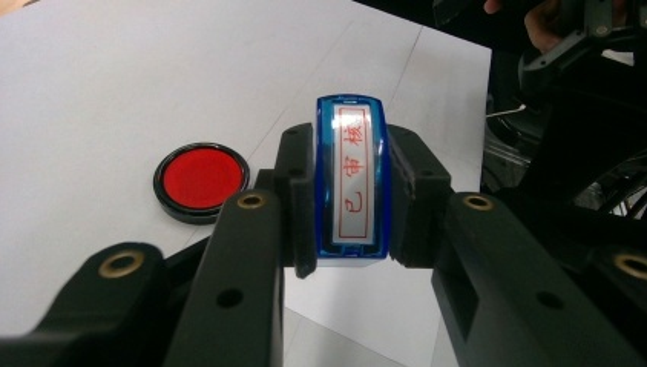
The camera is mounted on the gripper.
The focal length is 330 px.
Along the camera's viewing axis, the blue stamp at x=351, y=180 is 88 mm out.
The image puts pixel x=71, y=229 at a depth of 218 mm.
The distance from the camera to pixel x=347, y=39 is 427 mm.
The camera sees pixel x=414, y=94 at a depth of 383 mm.
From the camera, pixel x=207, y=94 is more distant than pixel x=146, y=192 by 75 mm.
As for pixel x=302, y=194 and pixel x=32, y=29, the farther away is pixel x=32, y=29.
